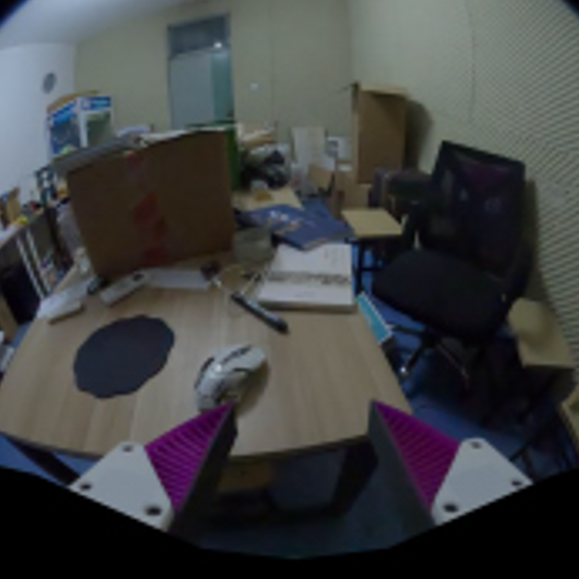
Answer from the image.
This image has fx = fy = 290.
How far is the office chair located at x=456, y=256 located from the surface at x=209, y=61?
3.70 m
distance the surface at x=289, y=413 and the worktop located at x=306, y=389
0.04 m
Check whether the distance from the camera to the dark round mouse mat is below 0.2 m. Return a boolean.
False
